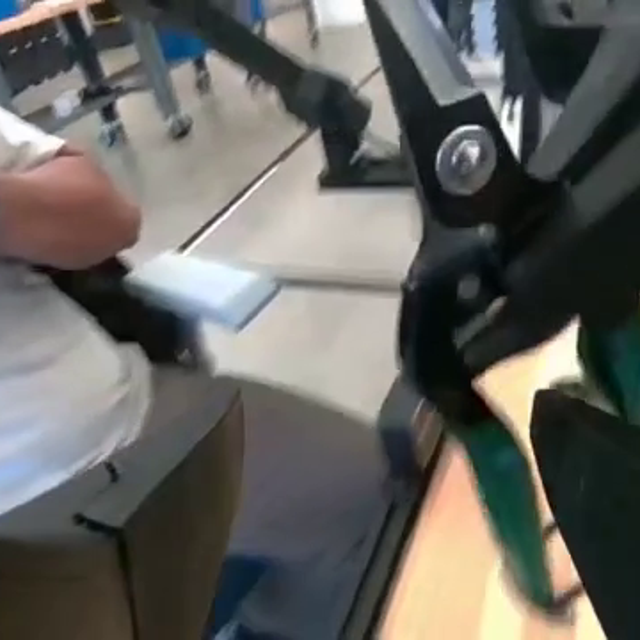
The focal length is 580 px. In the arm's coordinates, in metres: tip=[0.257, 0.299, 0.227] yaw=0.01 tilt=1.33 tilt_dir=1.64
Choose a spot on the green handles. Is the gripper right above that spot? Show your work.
Green handles: pixel (504, 489)
Going straight down, the gripper lands at: (396, 415)
Error right in the picture ≈ 0.017 m
Error up in the picture ≈ -0.005 m
Picture right, in the arm's axes = (cos(yaw), sin(yaw)) = (cos(0.01), sin(0.01)) = (1.000, 0.010)
Picture up, in the arm's axes = (-sin(yaw), cos(yaw)) = (-0.010, 1.000)
Move = error right * picture right + error up * picture up = 0.017 * (1.000, 0.010) + (-0.005) * (-0.010, 1.000) = (0.017, -0.005) m
Goal = tip + move = (0.257, 0.299) + (0.017, -0.005) = (0.274, 0.294) m
Distance to move = sqrt(0.017^2 + (-0.005)^2) = 0.018 m
Lined up (within 0.02 m)? 0.018 < 0.02, so yes
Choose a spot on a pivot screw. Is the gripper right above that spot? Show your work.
Pivot screw: pixel (466, 157)
Going straight down, the gripper lands at: (396, 415)
Error right in the picture ≈ 0.018 m
Error up in the picture ≈ 0.004 m
Picture right, in the arm's axes = (cos(yaw), sin(yaw)) = (cos(0.01), sin(0.01)) = (1.000, 0.010)
Picture up, in the arm's axes = (-sin(yaw), cos(yaw)) = (-0.010, 1.000)
Move = error right * picture right + error up * picture up = 0.018 * (1.000, 0.010) + 0.004 * (-0.010, 1.000) = (0.018, 0.004) m
Goal = tip + move = (0.257, 0.299) + (0.018, 0.004) = (0.275, 0.303) m
Distance to move = sqrt(0.018^2 + 0.004^2) = 0.018 m
Lined up (within 0.02 m)? 0.018 < 0.02, so yes
